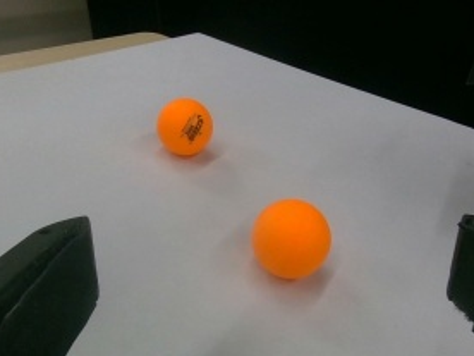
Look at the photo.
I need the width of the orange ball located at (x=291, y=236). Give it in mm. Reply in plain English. The span of the orange ball located at (x=291, y=236) from edge to edge is 37 millimetres.
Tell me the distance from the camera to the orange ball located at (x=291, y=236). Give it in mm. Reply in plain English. The camera sees the orange ball located at (x=291, y=236) at a depth of 173 millimetres.
